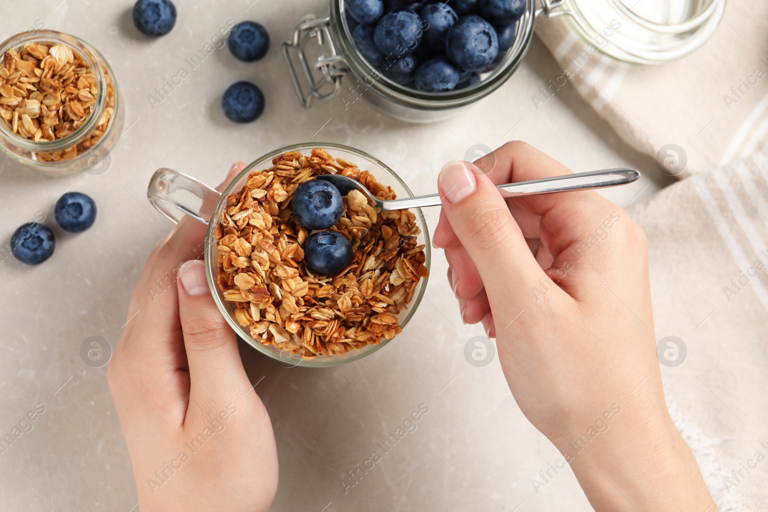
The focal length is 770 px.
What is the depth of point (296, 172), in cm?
30.3
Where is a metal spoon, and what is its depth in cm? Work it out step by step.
Pixel: (504, 189)
Edges: (317, 177), (637, 177)
Span in the image = 637 - 317 = 320 px
True span ~ 11.9 cm
Distance from the camera = focal length * true span / span in the image = 770 * 11.9 / 320 = 28.6 cm
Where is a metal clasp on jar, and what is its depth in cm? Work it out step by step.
Pixel: (322, 64)
Edges: (309, 15), (320, 99)
Span in the image = sqrt((320 - 309)**2 + (99 - 15)**2) = 85 px
True span ~ 4.2 cm
Distance from the camera = focal length * true span / span in the image = 770 * 4.2 / 85 = 38.0 cm
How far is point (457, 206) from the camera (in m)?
0.288
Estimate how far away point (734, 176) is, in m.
0.398
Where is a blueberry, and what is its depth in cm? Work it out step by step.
Pixel: (472, 43)
Edges: (468, 15), (475, 70)
Span in the image = sqrt((475 - 468)**2 + (70 - 15)**2) = 55 px
True span ~ 2.4 cm
Distance from the camera = focal length * true span / span in the image = 770 * 2.4 / 55 = 33.6 cm
